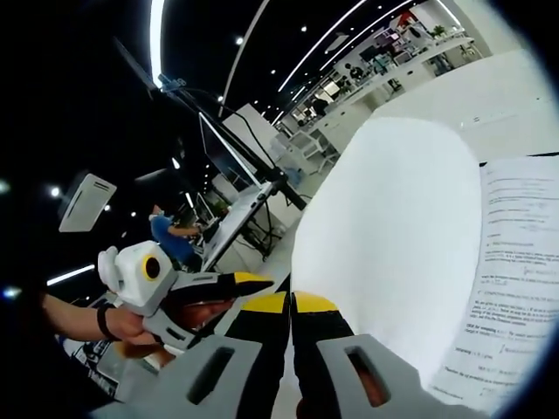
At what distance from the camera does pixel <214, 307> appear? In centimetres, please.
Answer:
About 20.5 centimetres.
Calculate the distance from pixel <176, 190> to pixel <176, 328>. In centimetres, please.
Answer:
About 158.5 centimetres.
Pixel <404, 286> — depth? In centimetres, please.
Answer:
About 14.3 centimetres.
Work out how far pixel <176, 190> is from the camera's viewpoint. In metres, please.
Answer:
About 1.425 metres.
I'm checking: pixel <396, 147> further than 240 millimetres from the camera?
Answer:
Yes.
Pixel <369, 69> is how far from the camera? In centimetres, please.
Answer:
About 350.5 centimetres.
